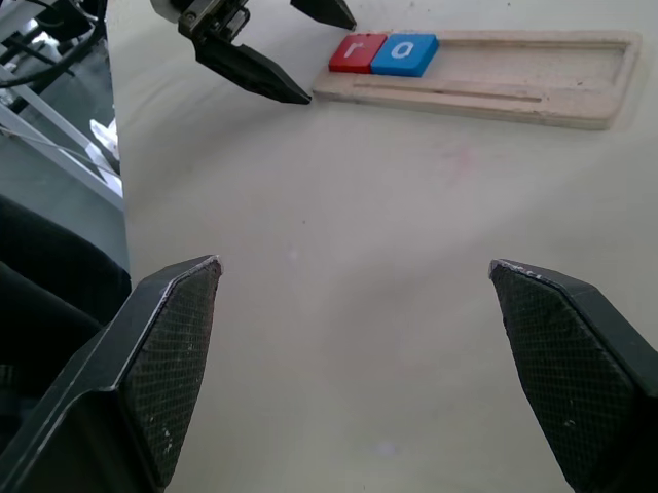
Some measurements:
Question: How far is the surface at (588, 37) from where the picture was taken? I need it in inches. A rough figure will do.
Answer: 8 inches

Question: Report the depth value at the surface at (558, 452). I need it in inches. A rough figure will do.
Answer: 3 inches

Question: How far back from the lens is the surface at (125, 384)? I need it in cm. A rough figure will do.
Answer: 6 centimeters

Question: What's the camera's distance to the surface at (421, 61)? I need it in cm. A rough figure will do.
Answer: 22 centimeters

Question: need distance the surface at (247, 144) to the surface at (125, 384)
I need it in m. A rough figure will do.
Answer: 0.22 meters

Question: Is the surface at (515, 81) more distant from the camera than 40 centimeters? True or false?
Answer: false

